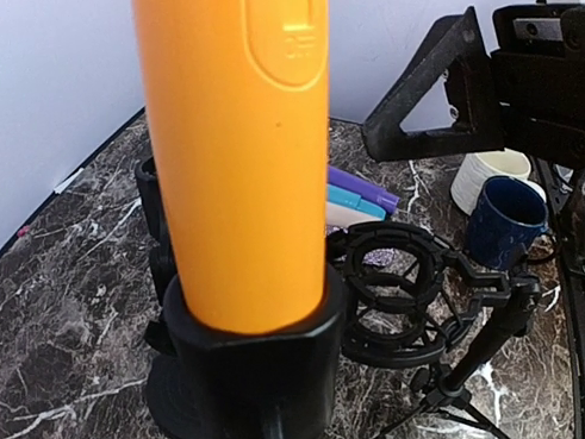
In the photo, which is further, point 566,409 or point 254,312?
point 566,409

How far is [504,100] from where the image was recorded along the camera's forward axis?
0.17m

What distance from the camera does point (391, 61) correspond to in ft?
2.21

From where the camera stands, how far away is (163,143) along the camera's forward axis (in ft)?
0.21

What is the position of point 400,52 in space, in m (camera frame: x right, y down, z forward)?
(0.190, -0.292, 0.660)

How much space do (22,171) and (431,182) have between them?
595mm

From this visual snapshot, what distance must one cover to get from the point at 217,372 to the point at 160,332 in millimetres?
157

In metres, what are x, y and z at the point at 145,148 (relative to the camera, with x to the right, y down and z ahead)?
(-0.231, -0.116, 0.616)

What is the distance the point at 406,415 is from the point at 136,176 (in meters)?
0.28

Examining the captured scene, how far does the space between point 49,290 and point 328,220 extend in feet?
1.10

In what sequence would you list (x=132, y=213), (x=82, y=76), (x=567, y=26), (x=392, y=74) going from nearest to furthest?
(x=567, y=26)
(x=132, y=213)
(x=82, y=76)
(x=392, y=74)

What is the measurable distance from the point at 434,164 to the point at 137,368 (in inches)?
20.25

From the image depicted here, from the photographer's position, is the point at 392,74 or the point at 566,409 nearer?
the point at 566,409

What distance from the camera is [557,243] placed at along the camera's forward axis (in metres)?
0.50

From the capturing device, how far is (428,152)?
0.16m

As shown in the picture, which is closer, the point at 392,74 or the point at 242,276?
the point at 242,276

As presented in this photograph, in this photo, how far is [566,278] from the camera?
0.46 metres

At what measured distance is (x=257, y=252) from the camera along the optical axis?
0.07 metres

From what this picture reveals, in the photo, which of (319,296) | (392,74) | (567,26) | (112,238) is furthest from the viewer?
(392,74)

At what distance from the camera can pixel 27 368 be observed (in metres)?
0.33

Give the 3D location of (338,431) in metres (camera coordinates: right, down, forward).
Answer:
(0.042, 0.182, 0.320)

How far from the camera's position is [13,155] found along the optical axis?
462 millimetres

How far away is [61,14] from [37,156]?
0.697 ft
